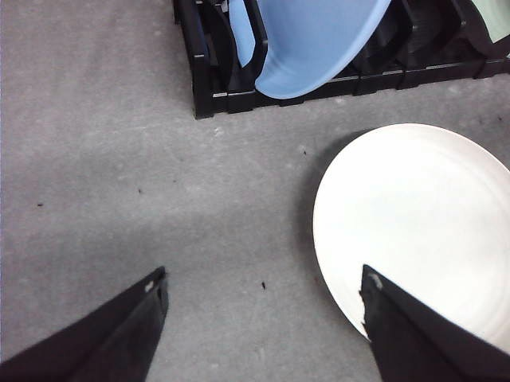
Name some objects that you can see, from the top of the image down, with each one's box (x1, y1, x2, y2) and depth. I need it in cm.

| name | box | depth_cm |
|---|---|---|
| black dish rack | [173, 0, 510, 119] | 36.8 |
| blue plate | [229, 0, 390, 99] | 29.1 |
| white plate | [313, 124, 510, 353] | 32.7 |

